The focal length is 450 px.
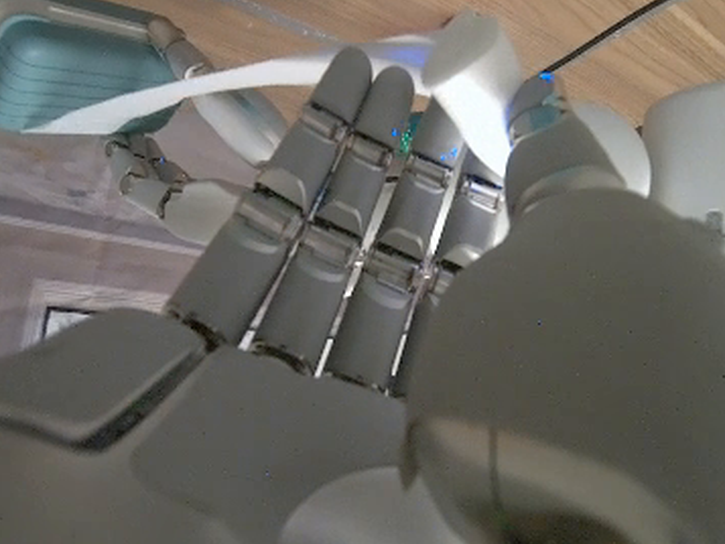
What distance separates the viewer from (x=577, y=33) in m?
0.483

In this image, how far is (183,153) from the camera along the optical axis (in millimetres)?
688

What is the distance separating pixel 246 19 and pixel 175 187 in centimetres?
27.7

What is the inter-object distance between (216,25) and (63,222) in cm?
30.8

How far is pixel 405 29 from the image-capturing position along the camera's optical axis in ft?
1.630

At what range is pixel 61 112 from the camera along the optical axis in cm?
27.8

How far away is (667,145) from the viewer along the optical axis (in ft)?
0.652

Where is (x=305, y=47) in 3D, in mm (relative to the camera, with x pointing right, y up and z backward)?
(-66, 245, -540)

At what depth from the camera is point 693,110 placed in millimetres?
192

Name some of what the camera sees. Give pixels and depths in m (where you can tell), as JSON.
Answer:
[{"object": "white bandage strip", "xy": [250, 80]}, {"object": "case", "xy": [51, 53], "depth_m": 0.248}]

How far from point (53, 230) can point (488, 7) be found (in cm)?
57.5

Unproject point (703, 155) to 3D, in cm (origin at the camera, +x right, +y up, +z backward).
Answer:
(14.5, 4.6, -18.8)

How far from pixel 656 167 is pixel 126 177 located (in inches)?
12.51

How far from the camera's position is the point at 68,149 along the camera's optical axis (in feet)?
2.018

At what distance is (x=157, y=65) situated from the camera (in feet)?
0.946
